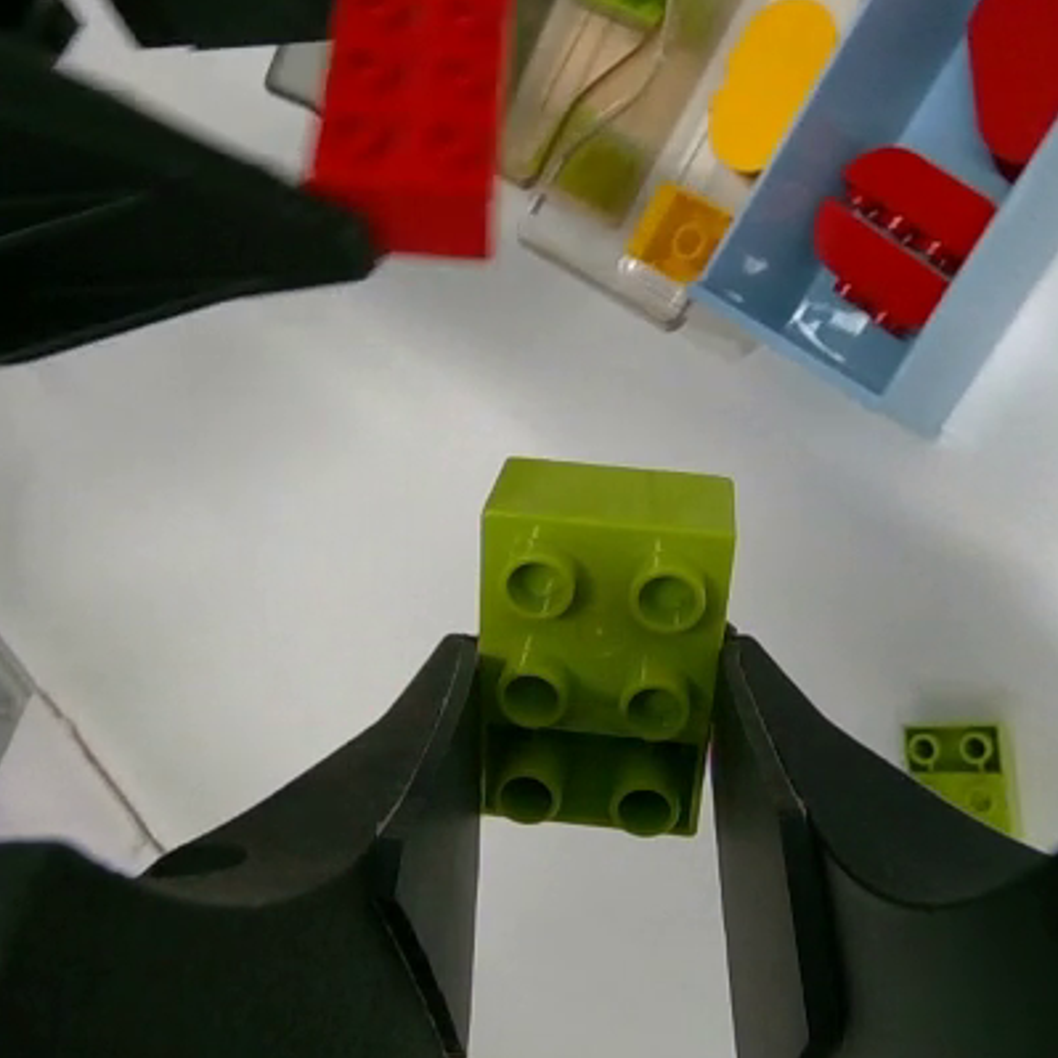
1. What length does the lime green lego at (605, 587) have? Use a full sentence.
The estimate for the length of the lime green lego at (605, 587) is 48 mm.
